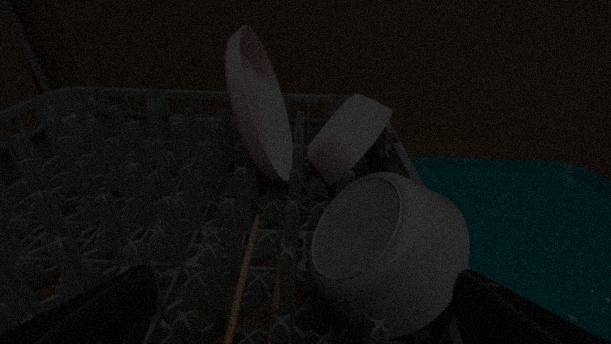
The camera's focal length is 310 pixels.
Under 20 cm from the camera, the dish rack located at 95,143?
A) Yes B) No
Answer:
B
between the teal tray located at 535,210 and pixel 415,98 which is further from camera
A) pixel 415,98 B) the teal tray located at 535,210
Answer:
A
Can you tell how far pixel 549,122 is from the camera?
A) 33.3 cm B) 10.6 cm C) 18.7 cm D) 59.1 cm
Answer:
D
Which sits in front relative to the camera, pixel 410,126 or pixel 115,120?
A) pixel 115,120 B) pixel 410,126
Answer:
A
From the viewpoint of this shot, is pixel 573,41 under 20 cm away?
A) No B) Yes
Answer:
A
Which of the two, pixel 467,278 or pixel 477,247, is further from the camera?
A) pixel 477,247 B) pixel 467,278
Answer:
A
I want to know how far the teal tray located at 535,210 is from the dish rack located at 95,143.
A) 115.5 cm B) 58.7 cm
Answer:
B
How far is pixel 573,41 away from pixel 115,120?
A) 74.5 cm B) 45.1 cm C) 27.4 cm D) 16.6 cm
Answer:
A
